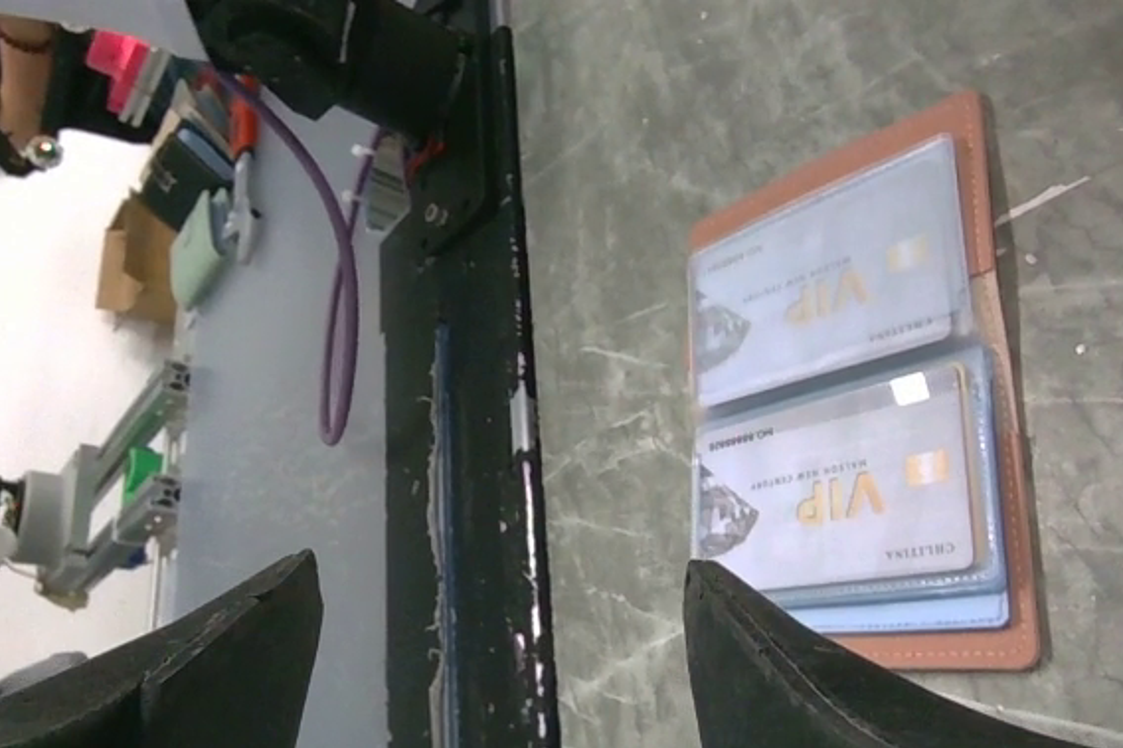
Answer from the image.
- Does the pale credit card @ (837, 475) measure wider than 2.2 cm across?
- Yes.
- In this picture, how far from the camera is the pale credit card @ (837, 475), in cm?
- Approximately 24.2 cm.
